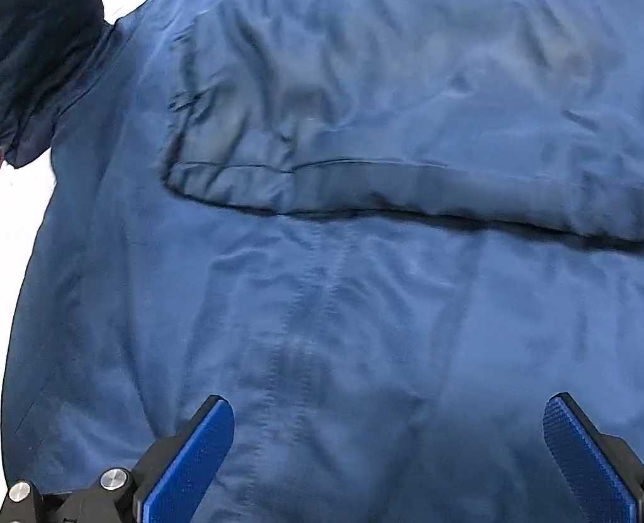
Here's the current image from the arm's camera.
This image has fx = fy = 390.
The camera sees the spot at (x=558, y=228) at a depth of 18 cm.
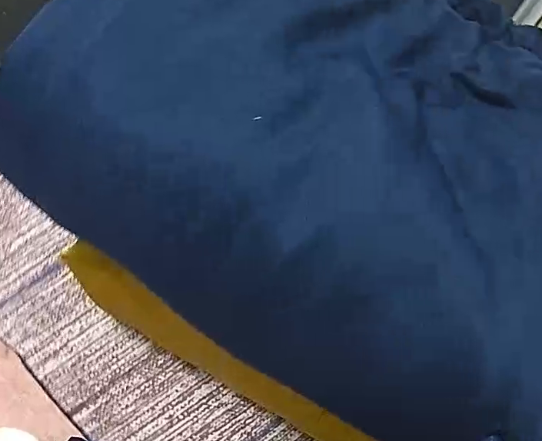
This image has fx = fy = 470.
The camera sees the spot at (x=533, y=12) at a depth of 145 cm.
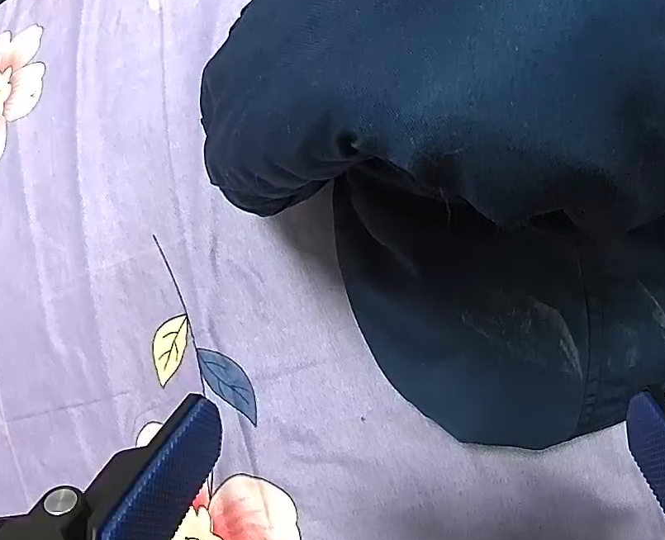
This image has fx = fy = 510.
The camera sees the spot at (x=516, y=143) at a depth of 9 cm.
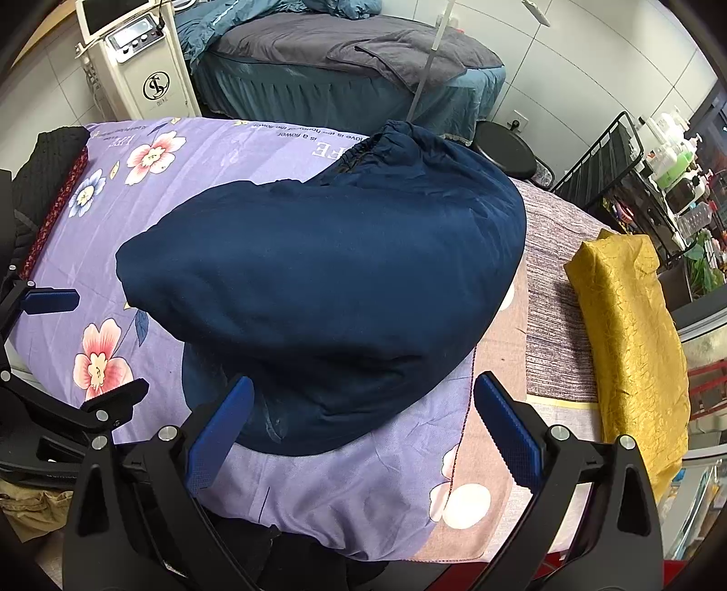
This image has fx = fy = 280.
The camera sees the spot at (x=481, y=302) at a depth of 25 cm.
